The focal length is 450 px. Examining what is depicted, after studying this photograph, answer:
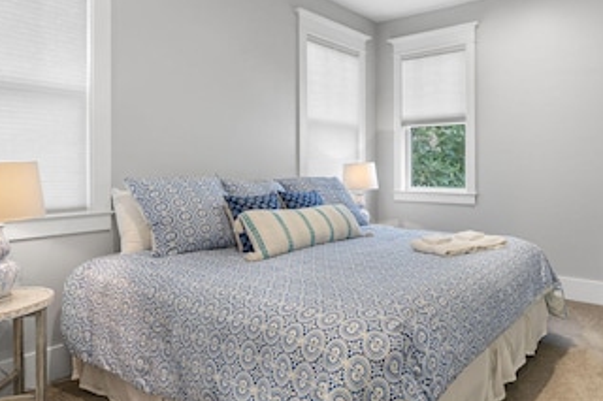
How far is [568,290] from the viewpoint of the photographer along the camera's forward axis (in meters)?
3.57

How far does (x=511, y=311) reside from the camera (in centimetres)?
221

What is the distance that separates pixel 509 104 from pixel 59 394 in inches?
151

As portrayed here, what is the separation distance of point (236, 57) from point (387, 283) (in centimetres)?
242

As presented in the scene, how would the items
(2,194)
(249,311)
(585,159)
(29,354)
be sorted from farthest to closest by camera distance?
(585,159), (29,354), (2,194), (249,311)

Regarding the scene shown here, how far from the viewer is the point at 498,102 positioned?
153 inches

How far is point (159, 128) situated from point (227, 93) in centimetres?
61

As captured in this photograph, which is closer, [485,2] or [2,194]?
[2,194]

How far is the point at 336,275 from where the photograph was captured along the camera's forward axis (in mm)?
2055

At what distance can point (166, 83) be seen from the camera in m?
3.25

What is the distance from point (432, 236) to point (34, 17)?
261cm

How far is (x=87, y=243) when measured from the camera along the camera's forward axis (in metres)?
3.01

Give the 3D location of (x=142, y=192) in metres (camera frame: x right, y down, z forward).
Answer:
(-0.84, -0.06, 2.76)

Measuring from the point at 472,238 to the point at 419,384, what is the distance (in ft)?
4.44

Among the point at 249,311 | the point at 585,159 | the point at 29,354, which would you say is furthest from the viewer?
the point at 585,159

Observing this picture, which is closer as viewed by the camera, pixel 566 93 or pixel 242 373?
pixel 242 373

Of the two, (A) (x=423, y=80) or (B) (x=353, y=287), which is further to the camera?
(A) (x=423, y=80)

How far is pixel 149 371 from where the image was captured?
7.13 feet

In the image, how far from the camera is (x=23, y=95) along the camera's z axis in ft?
9.03

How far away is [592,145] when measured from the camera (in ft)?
11.0

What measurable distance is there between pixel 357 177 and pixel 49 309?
2.46m

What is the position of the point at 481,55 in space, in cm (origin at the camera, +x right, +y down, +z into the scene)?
(176, -141, 396)

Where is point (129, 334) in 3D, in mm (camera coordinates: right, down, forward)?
(-730, 589, 2298)
